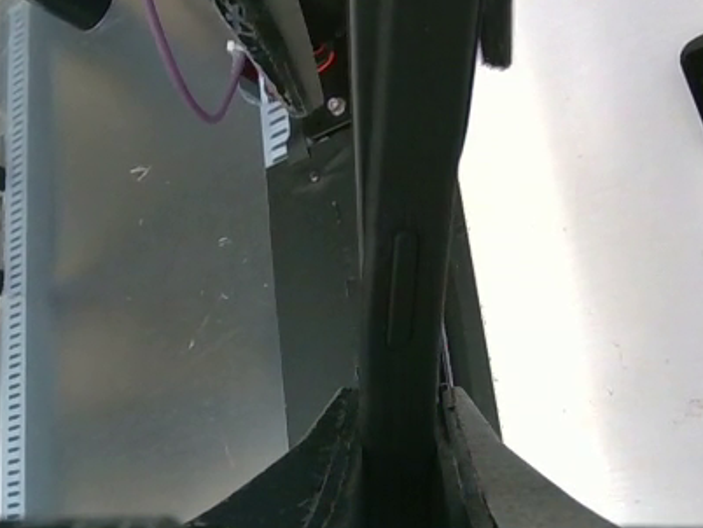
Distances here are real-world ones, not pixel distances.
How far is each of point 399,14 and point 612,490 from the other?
340 mm

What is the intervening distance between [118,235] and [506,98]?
38.7cm

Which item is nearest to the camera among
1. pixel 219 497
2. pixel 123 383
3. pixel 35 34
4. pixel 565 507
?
pixel 565 507

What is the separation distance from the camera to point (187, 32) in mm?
659

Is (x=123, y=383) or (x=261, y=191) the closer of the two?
(x=261, y=191)

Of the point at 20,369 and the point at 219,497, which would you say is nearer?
the point at 219,497

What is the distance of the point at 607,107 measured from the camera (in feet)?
1.34

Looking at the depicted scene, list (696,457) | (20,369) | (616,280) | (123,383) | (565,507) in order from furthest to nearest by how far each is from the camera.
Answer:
1. (20,369)
2. (123,383)
3. (616,280)
4. (696,457)
5. (565,507)

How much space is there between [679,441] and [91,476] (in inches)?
19.30

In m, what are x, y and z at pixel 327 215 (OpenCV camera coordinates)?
(-0.016, -0.035, 0.514)

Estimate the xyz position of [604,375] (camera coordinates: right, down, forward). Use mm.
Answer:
(143, 63, 371)

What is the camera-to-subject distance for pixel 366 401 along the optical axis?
0.10 m

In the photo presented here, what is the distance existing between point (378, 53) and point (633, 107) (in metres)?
0.36

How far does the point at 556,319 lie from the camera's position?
0.40 metres

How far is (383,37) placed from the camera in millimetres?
86

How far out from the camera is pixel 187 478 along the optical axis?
536mm

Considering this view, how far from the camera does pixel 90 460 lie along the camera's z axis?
0.61m

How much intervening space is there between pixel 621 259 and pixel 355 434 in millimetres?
315

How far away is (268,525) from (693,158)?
1.211 feet

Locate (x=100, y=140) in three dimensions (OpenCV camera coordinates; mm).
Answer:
(-245, -120, 703)

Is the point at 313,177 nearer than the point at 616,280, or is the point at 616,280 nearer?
the point at 616,280

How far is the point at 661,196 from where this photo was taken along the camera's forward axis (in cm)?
37.6

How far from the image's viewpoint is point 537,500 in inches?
3.14
